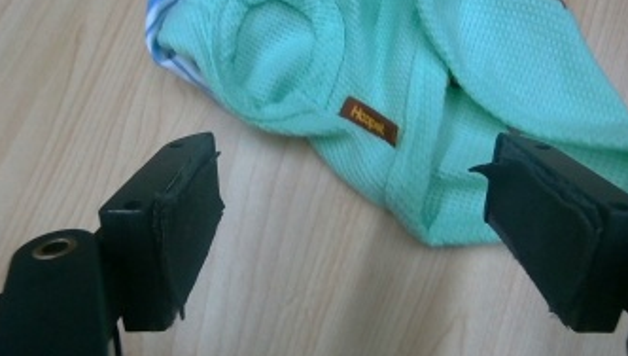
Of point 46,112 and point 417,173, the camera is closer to point 417,173.
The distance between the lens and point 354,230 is 6.8 inches.
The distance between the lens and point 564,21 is 6.5 inches.
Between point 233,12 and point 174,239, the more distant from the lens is point 233,12.
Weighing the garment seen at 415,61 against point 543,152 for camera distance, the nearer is point 543,152.
